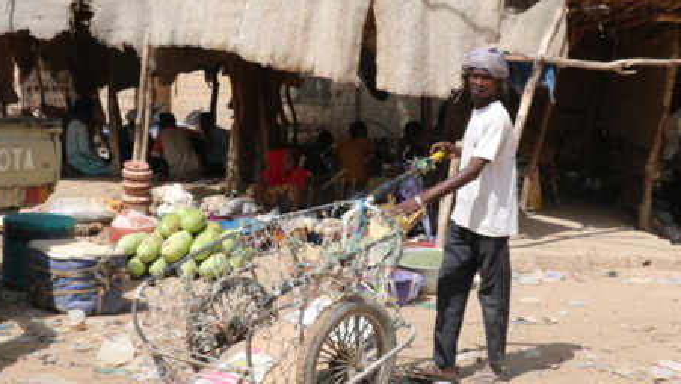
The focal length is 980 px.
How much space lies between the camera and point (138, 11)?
9802mm

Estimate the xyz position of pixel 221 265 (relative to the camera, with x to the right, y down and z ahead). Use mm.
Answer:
(-587, 359, 4815)

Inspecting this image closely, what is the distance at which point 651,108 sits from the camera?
11531mm

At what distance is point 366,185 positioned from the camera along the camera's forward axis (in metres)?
11.7

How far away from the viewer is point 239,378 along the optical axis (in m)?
4.44

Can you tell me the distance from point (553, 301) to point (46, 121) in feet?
14.0

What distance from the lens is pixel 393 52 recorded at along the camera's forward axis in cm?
897

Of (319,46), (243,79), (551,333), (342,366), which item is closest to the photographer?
(342,366)

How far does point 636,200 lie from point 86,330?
25.8ft

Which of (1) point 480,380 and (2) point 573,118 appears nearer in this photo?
(1) point 480,380

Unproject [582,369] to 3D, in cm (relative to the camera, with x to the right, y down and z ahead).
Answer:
(139, 102, 574)

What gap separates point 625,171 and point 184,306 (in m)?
8.92

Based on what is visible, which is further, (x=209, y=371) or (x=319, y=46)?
(x=319, y=46)

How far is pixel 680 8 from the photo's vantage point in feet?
33.7

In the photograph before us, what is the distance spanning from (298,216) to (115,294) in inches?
88.2

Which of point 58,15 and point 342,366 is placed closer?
point 342,366

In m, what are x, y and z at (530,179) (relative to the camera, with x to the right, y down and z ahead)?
(2.07, -0.14, 10.72)

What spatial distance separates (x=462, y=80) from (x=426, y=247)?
1541 mm

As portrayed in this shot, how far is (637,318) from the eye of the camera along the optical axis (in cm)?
747

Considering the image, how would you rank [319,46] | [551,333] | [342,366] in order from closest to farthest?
[342,366]
[551,333]
[319,46]

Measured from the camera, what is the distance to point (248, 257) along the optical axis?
15.9 feet

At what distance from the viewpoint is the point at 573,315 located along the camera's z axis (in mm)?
7543

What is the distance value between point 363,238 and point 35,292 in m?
3.02
